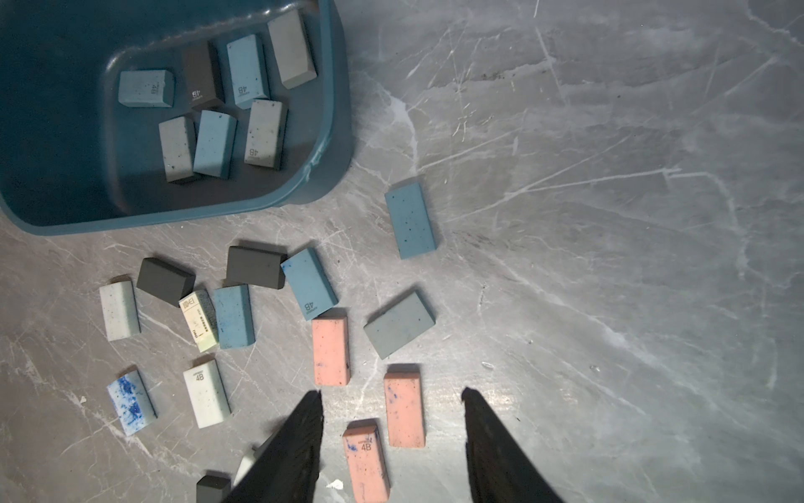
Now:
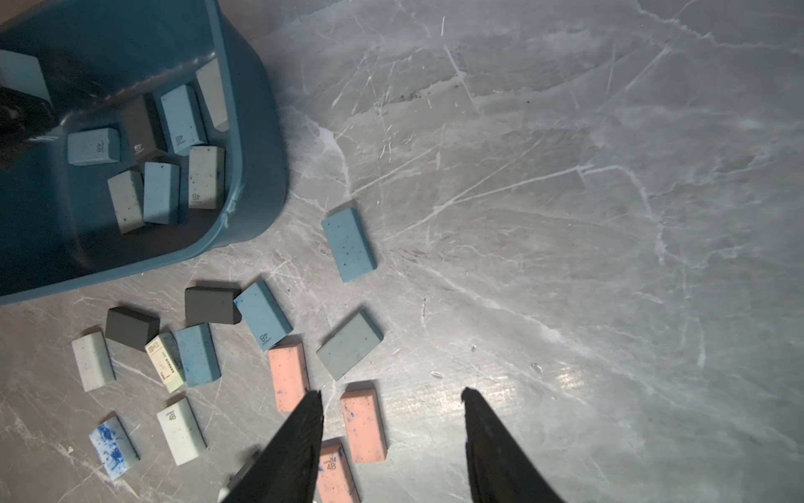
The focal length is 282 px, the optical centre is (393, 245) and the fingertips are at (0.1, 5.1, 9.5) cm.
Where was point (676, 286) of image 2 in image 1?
[754, 303]
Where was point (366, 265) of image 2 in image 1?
[428, 244]
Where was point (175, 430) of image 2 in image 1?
[201, 391]
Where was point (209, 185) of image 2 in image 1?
[269, 141]
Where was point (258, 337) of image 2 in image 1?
[303, 305]
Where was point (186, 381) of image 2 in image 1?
[219, 342]
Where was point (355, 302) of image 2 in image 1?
[408, 281]
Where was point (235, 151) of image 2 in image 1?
[326, 107]
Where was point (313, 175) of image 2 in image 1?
[379, 145]
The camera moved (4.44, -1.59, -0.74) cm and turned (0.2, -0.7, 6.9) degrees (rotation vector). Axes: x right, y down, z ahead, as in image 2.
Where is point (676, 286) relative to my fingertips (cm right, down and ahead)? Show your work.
In image 1: (754, 303)
Lens distortion: small
Corrected for the turn = (754, 303) rotated by (-0.2, 0.7, -6.9) degrees = (768, 260)
Disparity in x = 768 - 676 = 92 px
Pixels from centre = 768 - 393 = 375 px
Depth = (focal length * move right - pixels from centre * move ahead) / disparity = (282 * 4.44 - 375 * (-0.74)) / 92 = (1252.08 - (-277.5)) / 92 = 1529.58 / 92 = 16.6 cm
Right of the camera ≈ 16.7 cm
Down from the camera ≈ 2.2 cm
Offset = (right, down, depth) - fingertips = (16.7, 2.2, 16.6) - (0.1, 5.1, 9.5) = (16.6, -2.9, 7.1) cm
Is that point where the fingertips would close? no
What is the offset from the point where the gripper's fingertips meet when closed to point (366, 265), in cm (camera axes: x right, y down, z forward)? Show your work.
In image 1: (428, 244)
Lens distortion: small
Corrected for the turn = (428, 244) rotated by (-0.2, 0.7, -6.9) degrees = (431, 241)
Disparity in x = 431 - 366 = 65 px
Pixels from centre = 431 - 393 = 38 px
Depth = (focal length * move right - pixels from centre * move ahead) / disparity = (282 * 4.44 - 38 * (-0.74)) / 65 = (1252.08 - (-28.12)) / 65 = 1280.2 / 65 = 19.7 cm
Right of the camera = (x - centre x) * depth / focal length = (366 - 393) * 19.7 / 282 = -1.9 cm
Down from the camera = (y - centre y) * depth / focal length = (265 - 245) * 19.7 / 282 = 1.4 cm
Offset = (right, down, depth) - fingertips = (-1.9, 1.4, 19.7) - (0.1, 5.1, 9.5) = (-2.0, -3.7, 10.2) cm
Is that point where the fingertips would close? no
